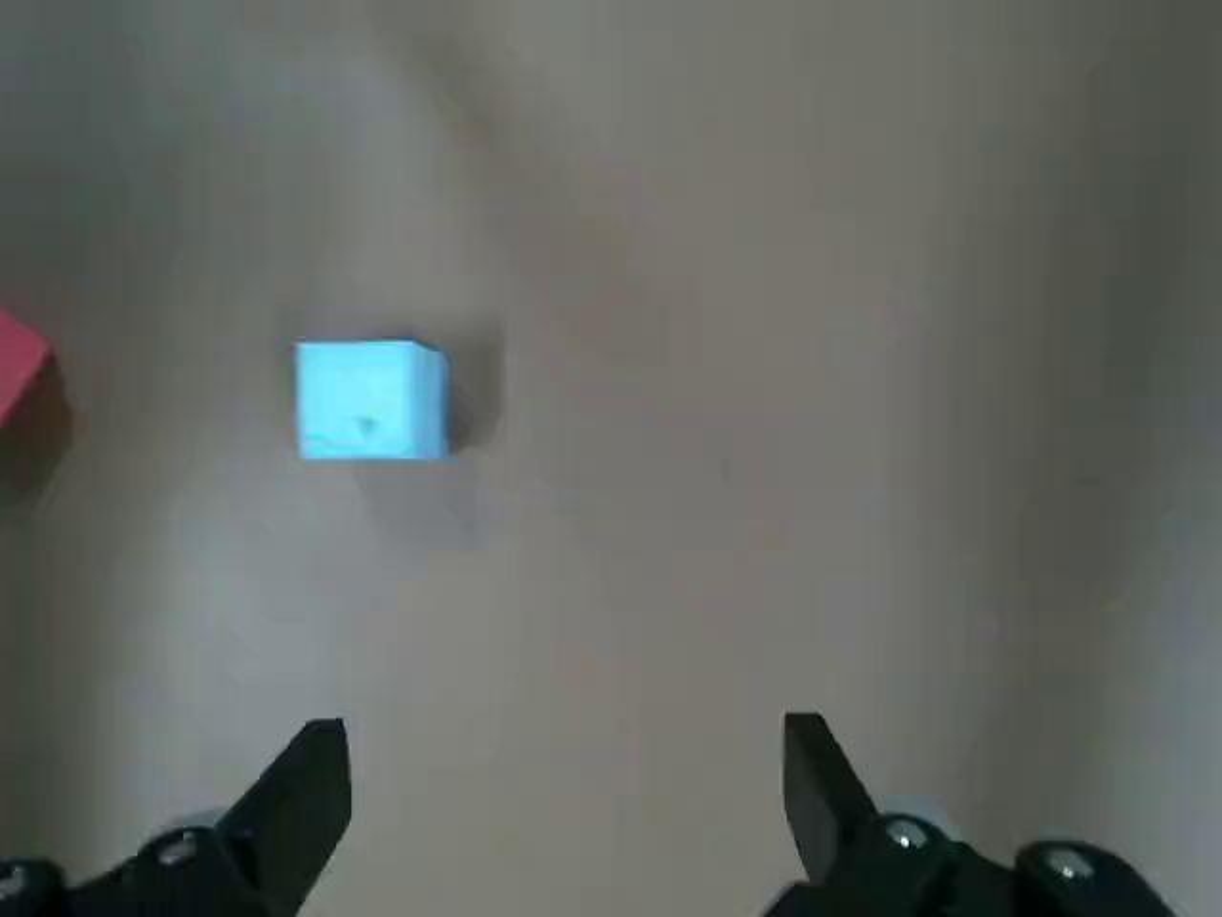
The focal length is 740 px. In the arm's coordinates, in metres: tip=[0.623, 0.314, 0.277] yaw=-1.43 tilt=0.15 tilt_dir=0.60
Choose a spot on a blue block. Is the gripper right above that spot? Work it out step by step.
Blue block: pixel (371, 396)
Spot straight below the gripper: (631, 563)
Error right in the image: about -0.129 m
Error up in the image: about 0.092 m
Image right, in the arm's axes = (cos(yaw), sin(yaw)) = (cos(-1.43), sin(-1.43)) = (0.140, -0.990)
Image up, in the arm's axes = (-sin(yaw), cos(yaw)) = (0.990, 0.140)
Move = error right * image right + error up * image up = -0.129 * (0.140, -0.990) + 0.092 * (0.990, 0.140) = (0.073, 0.141) m
Goal = tip + move = (0.623, 0.314) + (0.073, 0.141) = (0.696, 0.455) m
Length of the move = sqrt(0.073^2 + 0.141^2) = 0.159 m
Lined up (within 0.02 m)? 0.159 >= 0.02, so no
